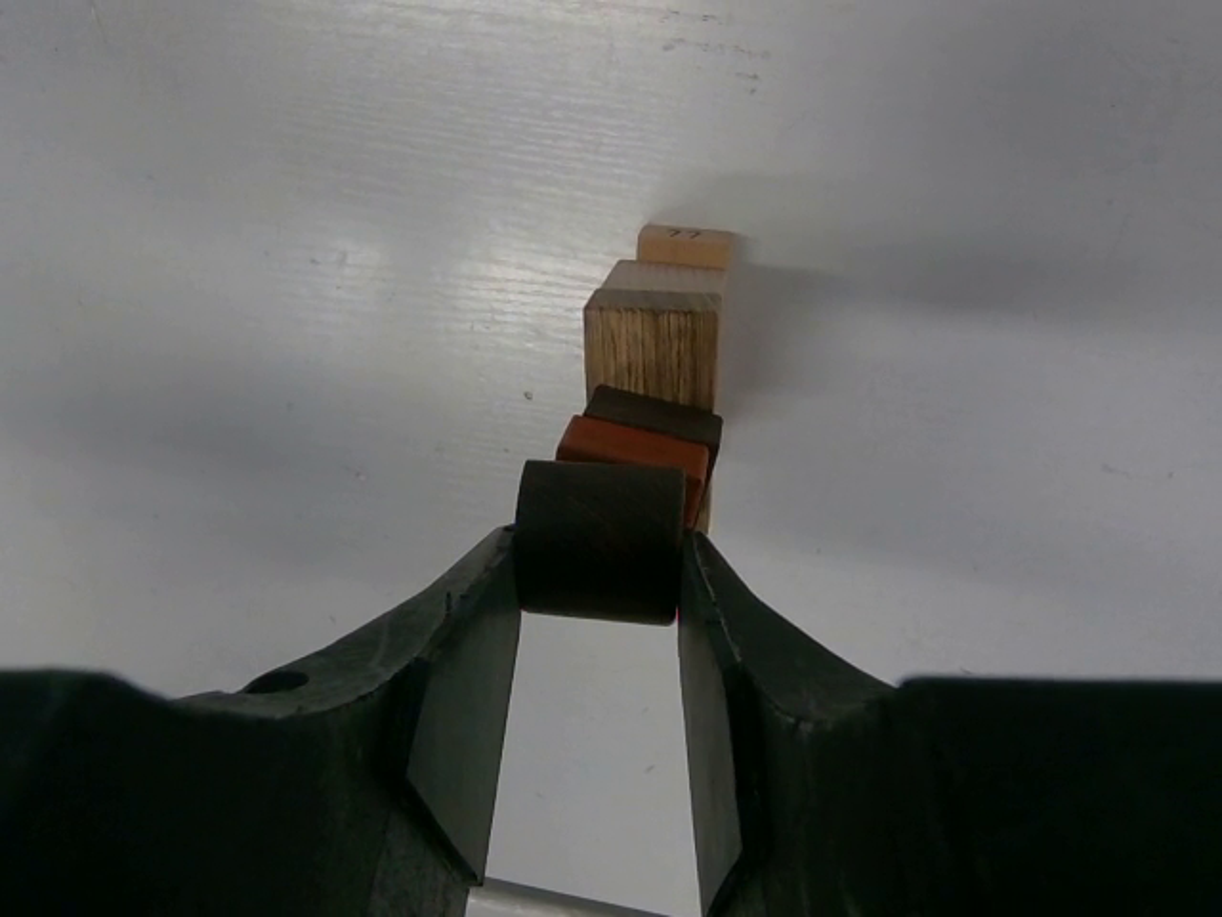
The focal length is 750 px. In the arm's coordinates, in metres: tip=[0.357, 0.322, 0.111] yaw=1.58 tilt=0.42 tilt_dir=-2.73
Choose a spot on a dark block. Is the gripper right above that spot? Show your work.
Dark block: at (600, 520)
Where the gripper would land: (599, 547)
Gap right in the picture ≈ 0.002 m
Gap up in the picture ≈ 0.011 m
Picture right, in the arm's axes = (cos(yaw), sin(yaw)) = (cos(1.58), sin(1.58)) = (-0.009, 1.000)
Picture up, in the arm's axes = (-sin(yaw), cos(yaw)) = (-1.000, -0.009)
Move = gap right * picture right + gap up * picture up = 0.002 * (-0.009, 1.000) + 0.011 * (-1.000, -0.009) = (-0.011, 0.002) m
Goal = tip + move = (0.357, 0.322) + (-0.011, 0.002) = (0.346, 0.324) m
Distance to move = sqrt((-0.011)^2 + 0.002^2) = 0.011 m
Lined up (within 0.02 m)? 0.011 < 0.02, so yes
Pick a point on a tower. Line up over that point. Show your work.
Tower: at (653, 344)
Where the gripper would land: (599, 547)
Gap right in the picture ≈ 0.005 m
Gap up in the picture ≈ 0.030 m
Picture right, in the arm's axes = (cos(yaw), sin(yaw)) = (cos(1.58), sin(1.58)) = (-0.009, 1.000)
Picture up, in the arm's axes = (-sin(yaw), cos(yaw)) = (-1.000, -0.009)
Move = gap right * picture right + gap up * picture up = 0.005 * (-0.009, 1.000) + 0.030 * (-1.000, -0.009) = (-0.030, 0.005) m
Goal = tip + move = (0.357, 0.322) + (-0.030, 0.005) = (0.327, 0.327) m
Distance to move = sqrt((-0.030)^2 + 0.005^2) = 0.030 m
Lined up before the move (within 0.02 m)? 0.030 >= 0.02, so no
